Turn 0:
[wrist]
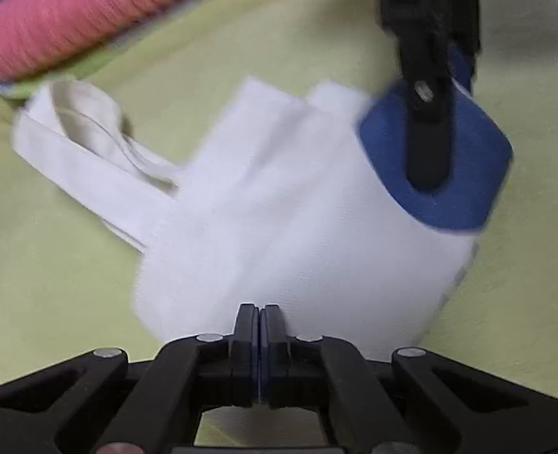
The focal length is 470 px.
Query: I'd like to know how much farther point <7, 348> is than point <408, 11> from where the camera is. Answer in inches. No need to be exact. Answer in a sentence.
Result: Measured from the camera, point <7, 348> sits behind point <408, 11> by 9 in.
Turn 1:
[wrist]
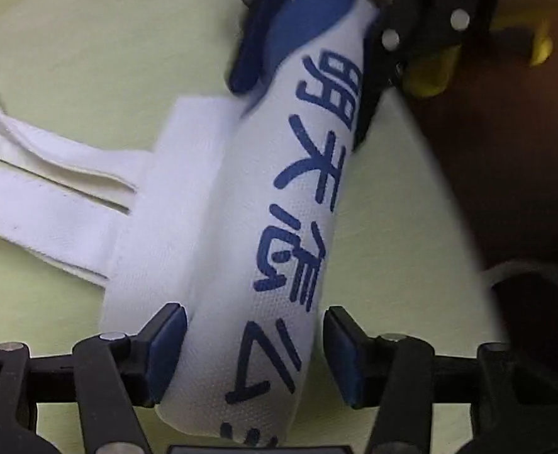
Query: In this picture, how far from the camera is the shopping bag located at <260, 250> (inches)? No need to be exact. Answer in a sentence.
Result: In this image, the depth of the shopping bag located at <260, 250> is roughly 5 in.
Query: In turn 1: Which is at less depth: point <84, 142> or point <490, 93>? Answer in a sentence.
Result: Of point <84, 142> and point <490, 93>, the one in front from the camera's view is point <84, 142>.
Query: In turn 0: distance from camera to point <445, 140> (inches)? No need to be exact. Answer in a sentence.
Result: Along the camera's viewing axis, point <445, 140> is 6 in out.
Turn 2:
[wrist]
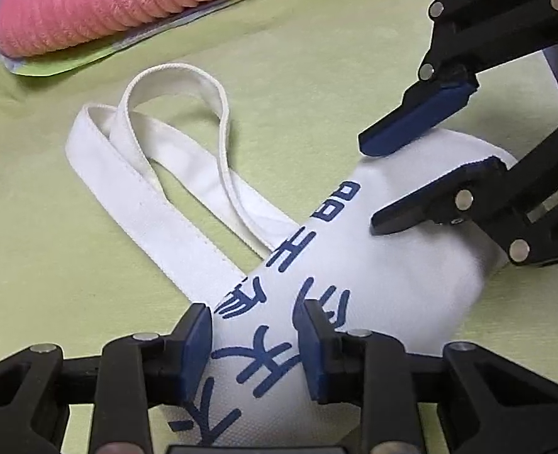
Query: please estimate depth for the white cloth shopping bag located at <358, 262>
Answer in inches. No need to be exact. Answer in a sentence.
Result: The white cloth shopping bag located at <358, 262> is at a depth of 7 in.
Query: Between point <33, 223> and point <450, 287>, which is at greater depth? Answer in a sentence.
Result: In terms of distance to the camera, between point <33, 223> and point <450, 287> the larger belongs to point <33, 223>.
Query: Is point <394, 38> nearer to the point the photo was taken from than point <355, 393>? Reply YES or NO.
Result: NO
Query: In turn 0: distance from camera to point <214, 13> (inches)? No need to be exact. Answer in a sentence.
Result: From the lens, point <214, 13> is about 17 in away.
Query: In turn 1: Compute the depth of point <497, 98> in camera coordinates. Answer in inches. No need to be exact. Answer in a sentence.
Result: In camera coordinates, point <497, 98> has a depth of 28 in.
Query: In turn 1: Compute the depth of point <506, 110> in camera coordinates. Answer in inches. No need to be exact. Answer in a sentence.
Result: Point <506, 110> lies at roughly 27 in from the camera.
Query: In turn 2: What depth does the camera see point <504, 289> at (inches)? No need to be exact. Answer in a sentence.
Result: Point <504, 289> appears at a camera distance of 8 in.
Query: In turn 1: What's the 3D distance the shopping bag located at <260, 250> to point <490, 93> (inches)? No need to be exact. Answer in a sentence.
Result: The real-world distance between the shopping bag located at <260, 250> and point <490, 93> is approximately 28 in.
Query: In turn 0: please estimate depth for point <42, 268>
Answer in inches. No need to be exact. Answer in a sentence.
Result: From the lens, point <42, 268> is about 14 in away.
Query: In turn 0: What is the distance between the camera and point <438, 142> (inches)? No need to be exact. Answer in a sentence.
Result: Point <438, 142> is at a depth of 6 in.
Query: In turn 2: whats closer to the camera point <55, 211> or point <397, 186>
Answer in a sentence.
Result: Point <55, 211> and point <397, 186> differ in depth, and the closer of them is point <397, 186>.
